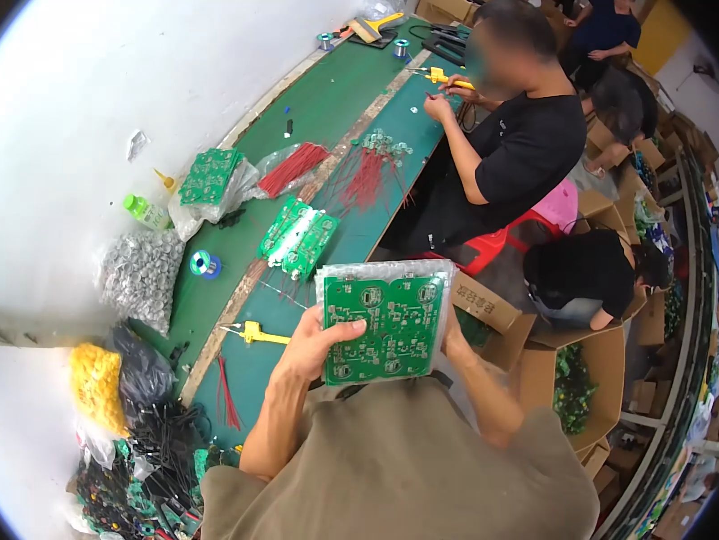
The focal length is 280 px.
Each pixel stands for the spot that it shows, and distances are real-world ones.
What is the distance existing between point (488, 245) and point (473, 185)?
18.09 inches

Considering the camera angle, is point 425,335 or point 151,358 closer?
point 425,335

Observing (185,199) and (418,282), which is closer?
(418,282)

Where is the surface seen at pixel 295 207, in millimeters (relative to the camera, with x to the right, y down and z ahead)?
(-155, -151, 645)

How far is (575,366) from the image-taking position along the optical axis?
1087 millimetres

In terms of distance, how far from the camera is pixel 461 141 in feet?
1.945

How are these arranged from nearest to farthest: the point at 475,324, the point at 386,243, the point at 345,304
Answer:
the point at 345,304 → the point at 386,243 → the point at 475,324

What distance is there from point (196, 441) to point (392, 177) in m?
0.906

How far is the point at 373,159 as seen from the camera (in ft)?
2.335

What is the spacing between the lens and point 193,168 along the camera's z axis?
636mm

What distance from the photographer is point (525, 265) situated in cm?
114.2

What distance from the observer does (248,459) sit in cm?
30.2

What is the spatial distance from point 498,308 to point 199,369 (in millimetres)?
1234

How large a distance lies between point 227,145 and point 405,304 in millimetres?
756

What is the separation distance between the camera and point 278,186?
693 millimetres

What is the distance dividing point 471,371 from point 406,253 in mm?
561

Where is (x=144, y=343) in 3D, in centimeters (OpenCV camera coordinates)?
(-61.5, 21.0, 59.2)

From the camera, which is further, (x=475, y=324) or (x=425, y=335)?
(x=475, y=324)

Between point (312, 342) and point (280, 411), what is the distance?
0.125 meters

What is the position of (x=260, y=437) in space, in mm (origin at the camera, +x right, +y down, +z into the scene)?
(-133, 229, 308)

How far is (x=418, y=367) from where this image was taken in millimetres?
361

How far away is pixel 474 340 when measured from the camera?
1367 millimetres

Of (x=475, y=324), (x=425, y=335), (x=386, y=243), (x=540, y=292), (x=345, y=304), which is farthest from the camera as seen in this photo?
(x=475, y=324)
